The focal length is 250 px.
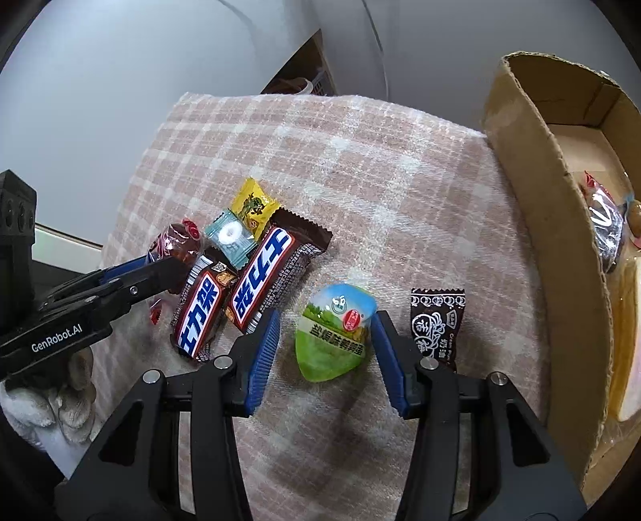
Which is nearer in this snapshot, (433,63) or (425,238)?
(425,238)

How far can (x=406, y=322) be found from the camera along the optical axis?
0.120 m

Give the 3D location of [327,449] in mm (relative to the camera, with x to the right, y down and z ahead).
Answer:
(3, 117, 113)

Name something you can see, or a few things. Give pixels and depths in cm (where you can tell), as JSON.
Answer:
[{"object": "yellow candy", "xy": [254, 206], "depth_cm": 15.0}, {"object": "black candy packet", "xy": [436, 325], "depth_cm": 10.6}, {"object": "green jelly cup", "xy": [330, 341], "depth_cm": 11.0}, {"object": "pink checked cloth", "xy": [381, 160], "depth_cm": 14.3}, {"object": "pale blue mint", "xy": [232, 237], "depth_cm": 15.4}, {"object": "open cardboard box", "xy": [533, 168]}]

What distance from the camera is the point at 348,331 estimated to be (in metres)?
0.109

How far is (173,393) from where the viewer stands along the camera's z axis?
61 mm

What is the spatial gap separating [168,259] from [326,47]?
64.1 cm

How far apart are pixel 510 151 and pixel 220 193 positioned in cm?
19.8

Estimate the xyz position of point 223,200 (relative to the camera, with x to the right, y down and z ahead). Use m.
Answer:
(-0.074, -0.039, 0.172)

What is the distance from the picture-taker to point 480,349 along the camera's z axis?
0.341ft

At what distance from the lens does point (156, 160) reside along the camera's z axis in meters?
0.220

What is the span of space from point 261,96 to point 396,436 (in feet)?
0.914

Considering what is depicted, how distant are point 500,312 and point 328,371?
3.81 inches

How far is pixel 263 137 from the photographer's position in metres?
0.175

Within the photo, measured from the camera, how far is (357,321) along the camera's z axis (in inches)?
4.31

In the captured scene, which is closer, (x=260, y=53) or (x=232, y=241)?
(x=232, y=241)

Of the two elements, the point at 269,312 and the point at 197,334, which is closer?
the point at 269,312

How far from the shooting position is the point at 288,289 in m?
0.127
